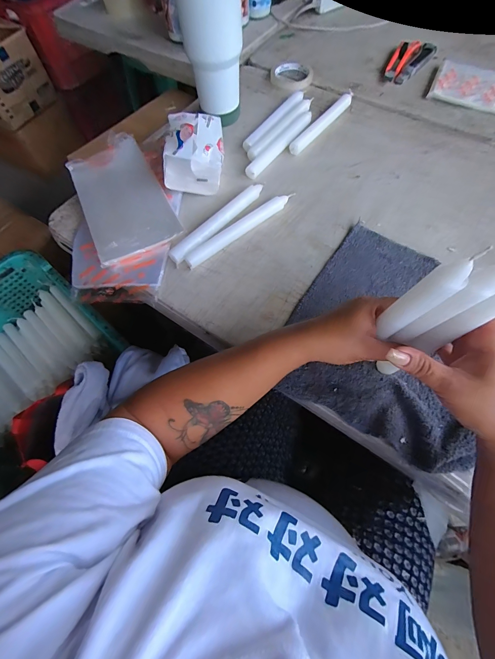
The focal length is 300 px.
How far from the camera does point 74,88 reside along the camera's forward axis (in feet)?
4.764

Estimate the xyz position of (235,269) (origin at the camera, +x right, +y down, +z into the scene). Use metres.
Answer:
(-0.018, -0.090, 0.445)

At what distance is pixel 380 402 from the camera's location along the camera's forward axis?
0.353 m

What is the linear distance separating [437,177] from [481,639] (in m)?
0.598

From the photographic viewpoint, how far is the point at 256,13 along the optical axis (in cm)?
77.2

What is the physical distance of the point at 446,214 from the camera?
0.490 metres

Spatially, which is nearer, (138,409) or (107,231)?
(138,409)

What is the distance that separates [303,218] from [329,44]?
1.788 ft

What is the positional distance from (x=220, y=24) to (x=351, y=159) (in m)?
0.296

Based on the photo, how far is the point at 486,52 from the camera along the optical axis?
668 mm

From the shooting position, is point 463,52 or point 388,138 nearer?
point 388,138

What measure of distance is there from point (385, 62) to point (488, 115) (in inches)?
10.04

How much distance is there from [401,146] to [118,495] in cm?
68.6

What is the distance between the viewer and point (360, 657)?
179mm

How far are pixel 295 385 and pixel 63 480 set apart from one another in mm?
247

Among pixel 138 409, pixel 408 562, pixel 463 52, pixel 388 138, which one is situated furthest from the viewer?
pixel 463 52

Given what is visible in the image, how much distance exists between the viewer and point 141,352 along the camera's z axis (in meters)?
0.561

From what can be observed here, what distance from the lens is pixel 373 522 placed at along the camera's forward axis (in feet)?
1.363

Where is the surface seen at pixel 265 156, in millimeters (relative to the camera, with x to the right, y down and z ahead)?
(32, -312, 539)

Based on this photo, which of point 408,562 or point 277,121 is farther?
point 277,121

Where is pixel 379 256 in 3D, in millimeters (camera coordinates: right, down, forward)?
(197, -108, 446)

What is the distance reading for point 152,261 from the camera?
452 millimetres

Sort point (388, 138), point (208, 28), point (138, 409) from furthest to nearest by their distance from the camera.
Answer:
point (388, 138) → point (208, 28) → point (138, 409)
